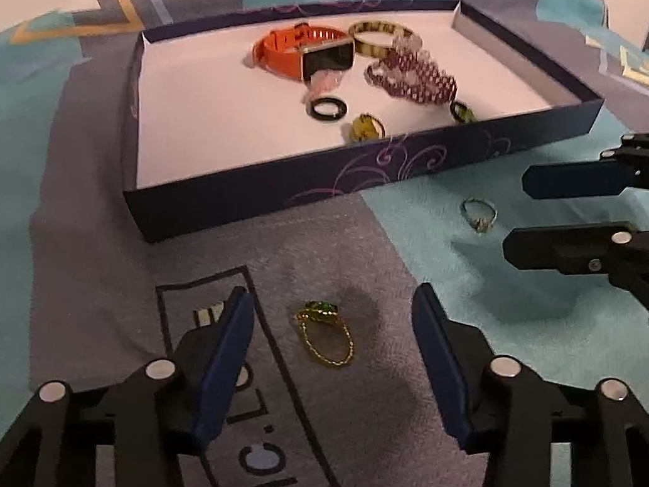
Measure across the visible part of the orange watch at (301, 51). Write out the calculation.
True size ≈ 6.9 cm
Edge pixels: (256, 42), (353, 62)
Size in pixels = √((353 - 256)² + (62 - 42)²) = 99 px
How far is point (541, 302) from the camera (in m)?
0.148
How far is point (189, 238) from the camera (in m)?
0.162
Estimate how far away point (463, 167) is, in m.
0.205
